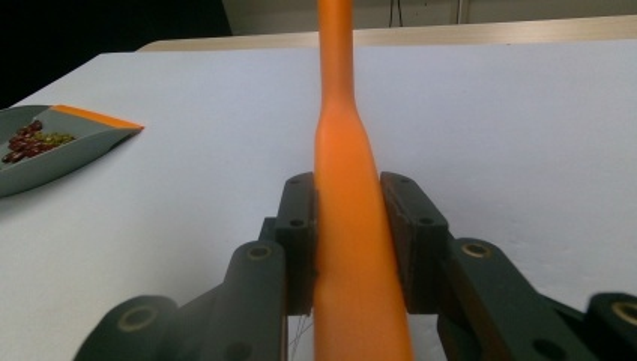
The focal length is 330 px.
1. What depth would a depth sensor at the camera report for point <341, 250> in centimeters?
About 8.5 centimetres
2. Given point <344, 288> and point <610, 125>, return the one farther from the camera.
Point <610, 125>
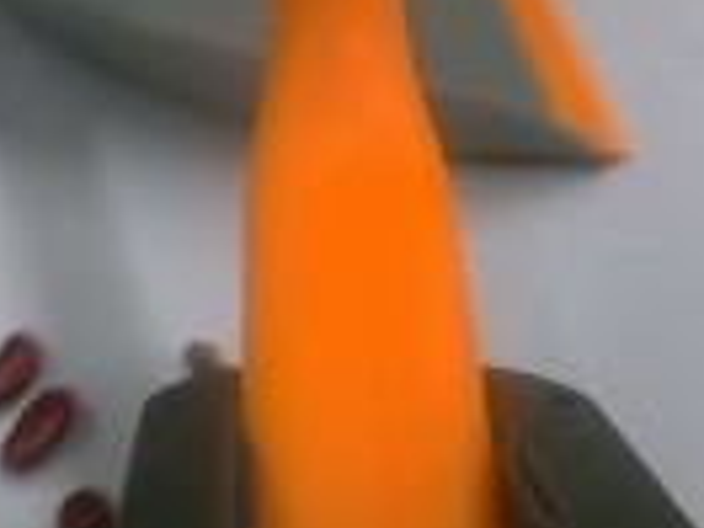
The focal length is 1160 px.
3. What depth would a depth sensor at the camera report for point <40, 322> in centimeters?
About 19.5 centimetres
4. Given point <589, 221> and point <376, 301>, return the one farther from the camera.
Point <589, 221>
